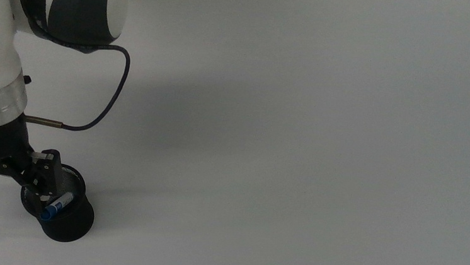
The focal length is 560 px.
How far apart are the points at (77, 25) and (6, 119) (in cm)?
12.9
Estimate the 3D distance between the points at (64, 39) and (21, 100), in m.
0.08
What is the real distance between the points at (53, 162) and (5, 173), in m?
0.07
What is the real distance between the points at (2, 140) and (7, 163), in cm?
5.3
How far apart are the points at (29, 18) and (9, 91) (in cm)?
7.8
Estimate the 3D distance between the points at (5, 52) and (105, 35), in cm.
10.2
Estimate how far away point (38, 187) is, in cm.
71.8
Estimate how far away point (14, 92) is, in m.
0.59
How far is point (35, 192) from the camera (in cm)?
71.7
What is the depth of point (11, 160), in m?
0.68
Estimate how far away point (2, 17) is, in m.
0.53
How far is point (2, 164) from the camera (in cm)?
67.3
